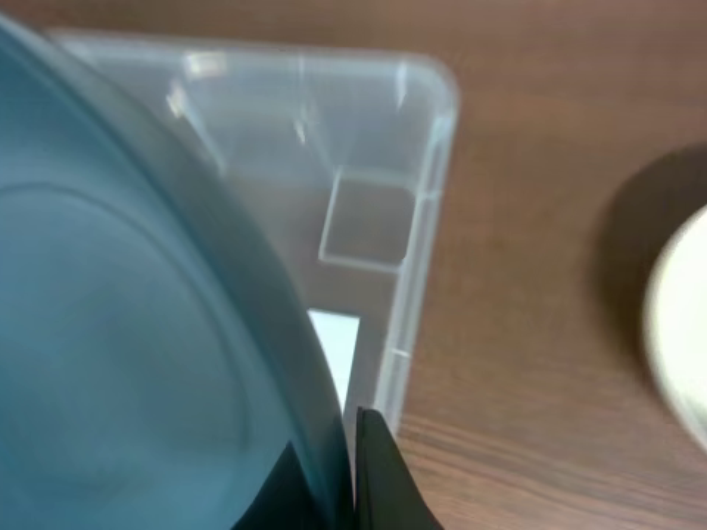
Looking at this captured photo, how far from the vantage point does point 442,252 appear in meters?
0.377

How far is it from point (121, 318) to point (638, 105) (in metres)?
0.404

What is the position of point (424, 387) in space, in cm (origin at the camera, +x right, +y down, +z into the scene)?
(5.2, 9.1, 35.8)

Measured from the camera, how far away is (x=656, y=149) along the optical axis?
371mm

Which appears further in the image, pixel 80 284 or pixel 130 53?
pixel 130 53

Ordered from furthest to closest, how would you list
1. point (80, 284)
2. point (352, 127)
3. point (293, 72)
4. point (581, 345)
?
point (581, 345)
point (352, 127)
point (293, 72)
point (80, 284)

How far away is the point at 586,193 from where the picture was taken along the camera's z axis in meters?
0.372

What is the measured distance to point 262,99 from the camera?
0.301 metres

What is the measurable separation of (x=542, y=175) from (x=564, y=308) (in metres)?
0.104

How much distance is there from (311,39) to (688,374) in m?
0.400

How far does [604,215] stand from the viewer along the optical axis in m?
0.366

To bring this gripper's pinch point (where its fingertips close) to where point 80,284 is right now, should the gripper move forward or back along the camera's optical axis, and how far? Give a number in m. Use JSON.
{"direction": "forward", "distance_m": 0.038}

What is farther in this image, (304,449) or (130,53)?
(130,53)

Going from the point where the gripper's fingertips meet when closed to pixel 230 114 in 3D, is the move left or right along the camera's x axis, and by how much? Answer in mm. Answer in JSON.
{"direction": "left", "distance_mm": 80}

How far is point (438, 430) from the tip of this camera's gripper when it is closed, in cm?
27.7

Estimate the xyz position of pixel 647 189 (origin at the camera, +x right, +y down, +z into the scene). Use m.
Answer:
(0.219, -0.057, 0.366)

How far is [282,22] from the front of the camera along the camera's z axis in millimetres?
442

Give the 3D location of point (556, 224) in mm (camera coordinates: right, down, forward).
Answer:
(153, -31, 370)

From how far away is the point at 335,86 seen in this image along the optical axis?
27.7cm

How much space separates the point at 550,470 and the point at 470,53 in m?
0.331

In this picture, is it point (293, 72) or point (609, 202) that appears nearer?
point (293, 72)

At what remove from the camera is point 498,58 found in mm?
405

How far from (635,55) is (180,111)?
0.357 meters

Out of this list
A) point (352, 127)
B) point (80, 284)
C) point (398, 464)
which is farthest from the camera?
point (352, 127)

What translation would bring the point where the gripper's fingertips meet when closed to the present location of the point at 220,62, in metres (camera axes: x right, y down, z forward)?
(-0.075, -0.156, 0.186)

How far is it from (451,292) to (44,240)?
0.291 meters

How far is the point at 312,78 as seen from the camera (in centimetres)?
27.4
